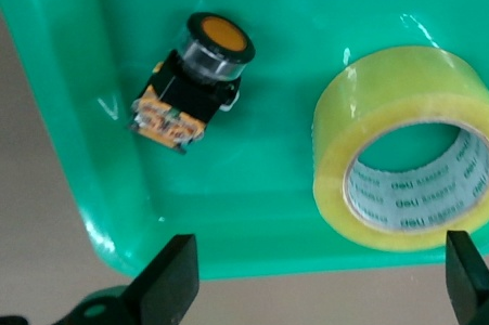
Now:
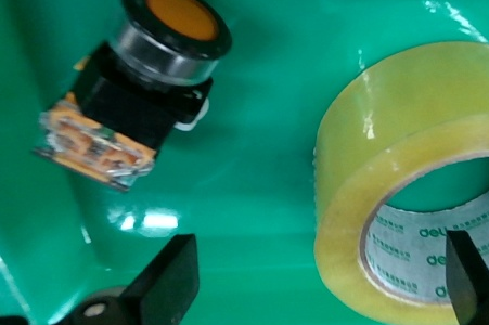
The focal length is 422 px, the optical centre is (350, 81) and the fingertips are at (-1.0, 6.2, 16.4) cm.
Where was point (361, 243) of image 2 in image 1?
[345, 184]
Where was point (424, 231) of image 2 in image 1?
[395, 185]
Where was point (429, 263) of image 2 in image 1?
[397, 206]
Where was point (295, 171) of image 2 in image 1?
[298, 141]
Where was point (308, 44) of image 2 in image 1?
[306, 50]
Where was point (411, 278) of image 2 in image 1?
[383, 214]
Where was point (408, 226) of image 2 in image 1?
[383, 182]
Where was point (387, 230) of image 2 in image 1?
[367, 183]
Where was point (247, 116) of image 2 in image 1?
[265, 101]
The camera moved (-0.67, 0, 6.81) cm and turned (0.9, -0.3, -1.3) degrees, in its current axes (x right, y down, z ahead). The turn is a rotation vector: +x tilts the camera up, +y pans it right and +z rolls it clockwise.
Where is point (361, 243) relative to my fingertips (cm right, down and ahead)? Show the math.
Match in image 1: (345, 184)
Lens distortion: small
Without the rotation = (345, 184) rotated by (-0.9, 0.3, 1.3) degrees = (345, 191)
Shift in y = 191 − 243 = -52 px
Pixels from centre = 191 − 81 = 110 px
Depth = (focal length × move down − pixels from centre × move ahead) ÷ shift = (422 × 0 − 110 × 6.81) ÷ (-52) = (0 − 749.1) ÷ (-52) = -749.1 ÷ (-52) = 14.4 cm
Right of the camera = (x − centre x) × depth ÷ focal length = (361 − 350) × 14.4 ÷ 422 = 0.4 cm
Down from the camera = (y − centre y) × depth ÷ focal length = (243 − 81) × 14.4 ÷ 422 = 5.5 cm
From the fingertips = (right, down, depth) − fingertips = (0.4, 5.5, 14.4) − (-1.0, 6.2, 16.4) = (1.4, -0.7, -2.0) cm
Is that point where the fingertips would close? yes
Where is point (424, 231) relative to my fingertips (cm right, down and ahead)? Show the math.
Match in image 1: (395, 185)
Lens distortion: small
Without the rotation = (395, 185) rotated by (-0.9, 0.3, 1.3) degrees = (395, 193)
Shift in y = 193 − 231 = -38 px
Pixels from centre = 193 − 81 = 112 px
Depth = (focal length × move down − pixels from centre × move ahead) ÷ shift = (422 × 0 − 112 × 6.81) ÷ (-38) = (0 − 762.72) ÷ (-38) = -762.72 ÷ (-38) = 20.1 cm
Right of the camera = (x − centre x) × depth ÷ focal length = (424 − 350) × 20.1 ÷ 422 = 3.5 cm
Down from the camera = (y − centre y) × depth ÷ focal length = (231 − 81) × 20.1 ÷ 422 = 7.1 cm
From the fingertips = (right, down, depth) − fingertips = (3.5, 7.1, 20.1) − (-1.0, 6.2, 16.4) = (4.5, 0.9, 3.7) cm
Is that point where the fingertips would close? no
